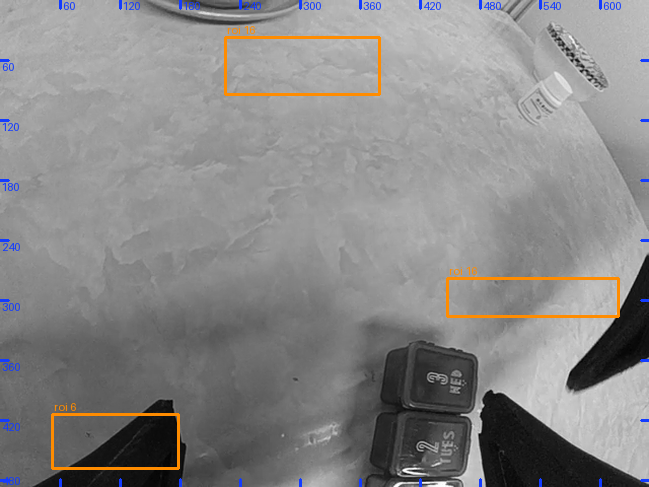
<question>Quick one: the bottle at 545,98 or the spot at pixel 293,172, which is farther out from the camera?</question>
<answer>bottle at 545,98</answer>
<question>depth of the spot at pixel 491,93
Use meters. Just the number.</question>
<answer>0.315</answer>
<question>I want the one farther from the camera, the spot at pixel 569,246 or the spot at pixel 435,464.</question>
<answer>spot at pixel 569,246</answer>
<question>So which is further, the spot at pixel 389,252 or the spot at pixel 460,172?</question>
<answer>spot at pixel 460,172</answer>
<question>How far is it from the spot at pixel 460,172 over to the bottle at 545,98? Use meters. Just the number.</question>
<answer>0.170</answer>
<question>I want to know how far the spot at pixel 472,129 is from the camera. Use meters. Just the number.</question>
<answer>0.270</answer>
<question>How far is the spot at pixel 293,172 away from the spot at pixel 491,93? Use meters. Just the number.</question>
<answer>0.254</answer>
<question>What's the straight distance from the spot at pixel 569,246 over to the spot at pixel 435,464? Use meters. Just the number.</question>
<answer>0.239</answer>
